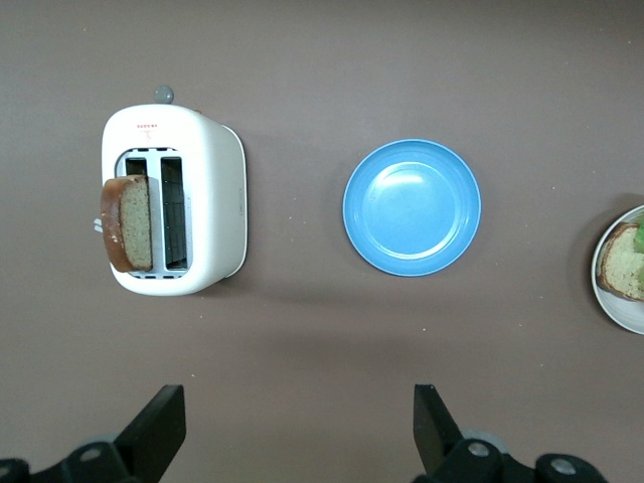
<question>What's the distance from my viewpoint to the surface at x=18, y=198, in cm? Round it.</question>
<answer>Somewhere near 62cm.</answer>
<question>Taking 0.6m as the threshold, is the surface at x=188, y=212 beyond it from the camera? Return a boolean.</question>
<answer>False</answer>
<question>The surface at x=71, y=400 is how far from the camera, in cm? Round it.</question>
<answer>Its depth is about 65cm.</answer>
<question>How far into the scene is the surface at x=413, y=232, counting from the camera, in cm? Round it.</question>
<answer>Somewhere near 58cm.</answer>
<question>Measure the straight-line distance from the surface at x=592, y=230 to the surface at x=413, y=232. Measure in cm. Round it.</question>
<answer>Close to 27cm.</answer>
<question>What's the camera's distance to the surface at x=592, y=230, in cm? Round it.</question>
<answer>Its depth is about 57cm.</answer>
